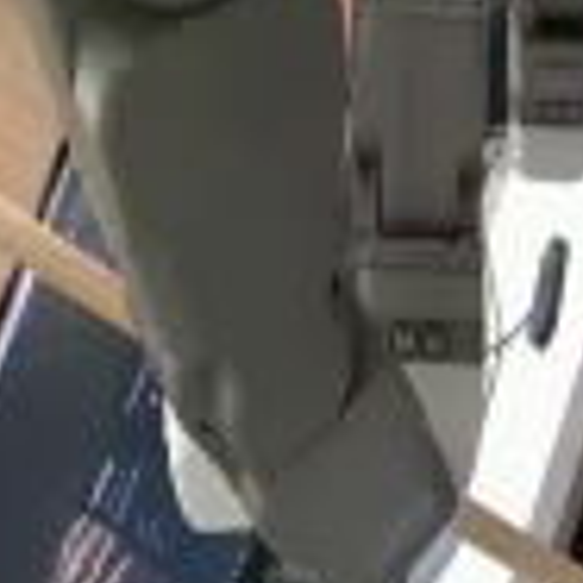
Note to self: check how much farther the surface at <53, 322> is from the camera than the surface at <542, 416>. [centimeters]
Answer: 35.4 cm
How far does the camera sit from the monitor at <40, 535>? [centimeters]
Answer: 89.4 cm
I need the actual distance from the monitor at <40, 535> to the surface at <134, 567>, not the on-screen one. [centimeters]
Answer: 9.6 cm
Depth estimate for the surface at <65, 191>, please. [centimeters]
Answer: 88.7 cm
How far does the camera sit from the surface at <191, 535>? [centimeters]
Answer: 87.3 cm
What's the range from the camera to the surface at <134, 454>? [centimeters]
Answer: 88.1 cm
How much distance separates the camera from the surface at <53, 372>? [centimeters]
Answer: 89.2 cm
